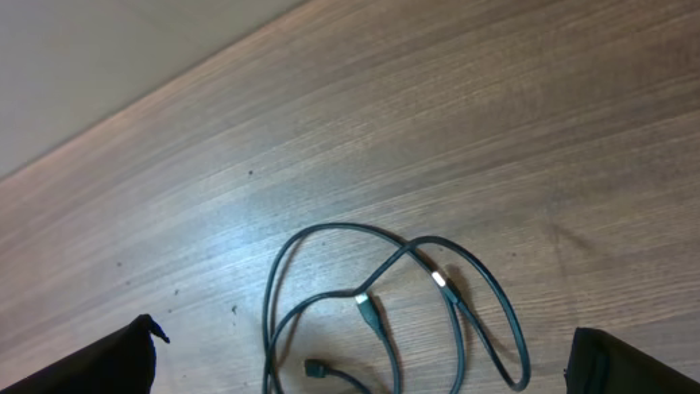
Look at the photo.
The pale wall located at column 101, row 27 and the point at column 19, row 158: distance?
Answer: approximately 34.2 cm
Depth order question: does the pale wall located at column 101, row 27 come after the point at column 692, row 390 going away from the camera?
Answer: yes
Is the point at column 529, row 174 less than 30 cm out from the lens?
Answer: no
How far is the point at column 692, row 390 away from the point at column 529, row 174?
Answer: approximately 31.0 cm
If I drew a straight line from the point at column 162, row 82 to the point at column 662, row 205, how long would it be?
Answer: approximately 54.9 cm
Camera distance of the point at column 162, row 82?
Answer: approximately 55.7 cm
